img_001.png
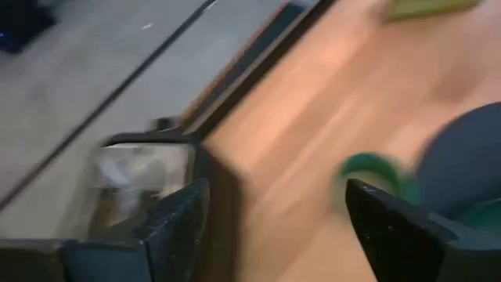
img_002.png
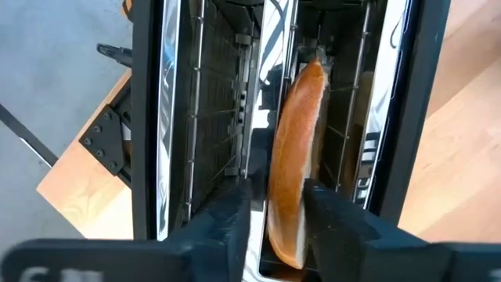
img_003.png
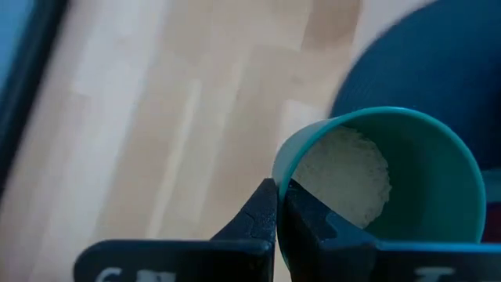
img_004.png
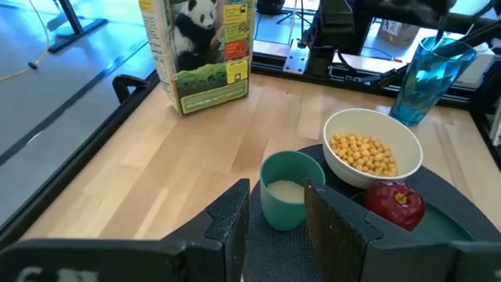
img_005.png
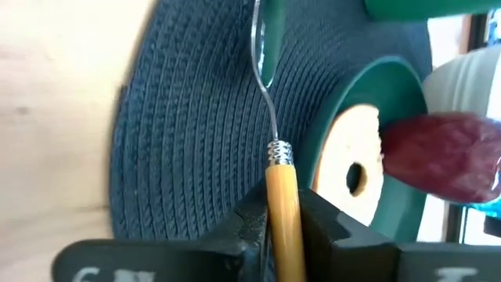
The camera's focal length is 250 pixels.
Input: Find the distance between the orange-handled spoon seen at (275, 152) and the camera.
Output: 3.4 inches
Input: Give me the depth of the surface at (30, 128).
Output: 3.2 inches
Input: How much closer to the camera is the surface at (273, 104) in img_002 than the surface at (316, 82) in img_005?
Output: 2.4 inches
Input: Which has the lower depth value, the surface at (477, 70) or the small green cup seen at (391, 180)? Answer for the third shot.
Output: the small green cup seen at (391, 180)
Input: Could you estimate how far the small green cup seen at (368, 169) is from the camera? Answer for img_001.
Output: 12.3 inches
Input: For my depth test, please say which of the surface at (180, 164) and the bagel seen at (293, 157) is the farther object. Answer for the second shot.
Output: the surface at (180, 164)
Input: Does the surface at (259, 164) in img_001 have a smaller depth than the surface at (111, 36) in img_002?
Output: yes
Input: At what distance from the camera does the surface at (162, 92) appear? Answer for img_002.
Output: 4.4 inches
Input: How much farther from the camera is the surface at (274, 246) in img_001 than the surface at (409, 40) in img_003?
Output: 4.8 inches
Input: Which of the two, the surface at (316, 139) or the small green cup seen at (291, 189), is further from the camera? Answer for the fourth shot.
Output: the surface at (316, 139)
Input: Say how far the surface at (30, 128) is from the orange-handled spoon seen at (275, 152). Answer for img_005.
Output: 3.2 inches
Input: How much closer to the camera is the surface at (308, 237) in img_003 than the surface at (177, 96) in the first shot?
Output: 59.7 inches
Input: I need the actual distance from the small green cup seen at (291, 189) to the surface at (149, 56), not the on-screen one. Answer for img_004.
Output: 98.9 inches
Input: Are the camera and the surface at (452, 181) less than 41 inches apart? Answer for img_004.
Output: yes
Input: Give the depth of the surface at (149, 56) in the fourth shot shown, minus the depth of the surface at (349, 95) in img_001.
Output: 79.8 inches
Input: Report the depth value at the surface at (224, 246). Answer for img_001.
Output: 12.3 inches
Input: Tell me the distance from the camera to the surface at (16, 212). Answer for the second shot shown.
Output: 57.1 inches
